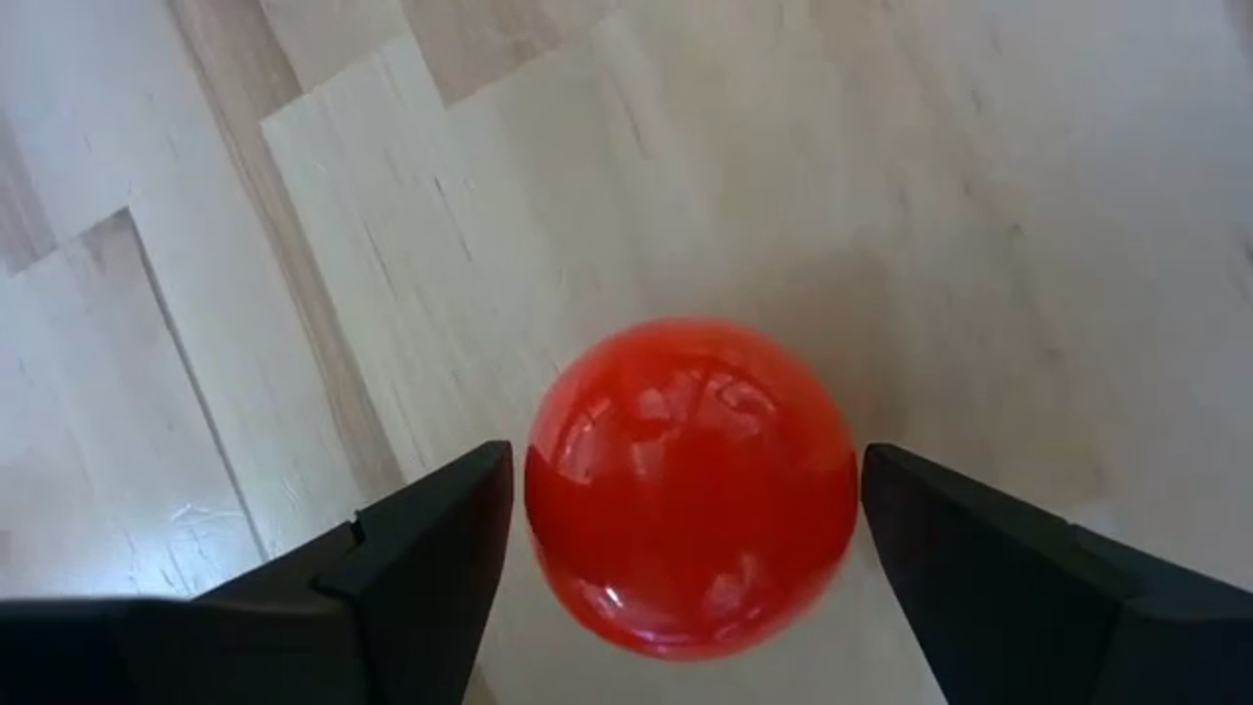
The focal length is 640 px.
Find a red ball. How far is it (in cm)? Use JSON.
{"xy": [694, 459], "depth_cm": 9.5}
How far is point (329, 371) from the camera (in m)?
0.146
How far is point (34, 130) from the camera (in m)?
0.160
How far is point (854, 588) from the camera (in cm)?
12.3
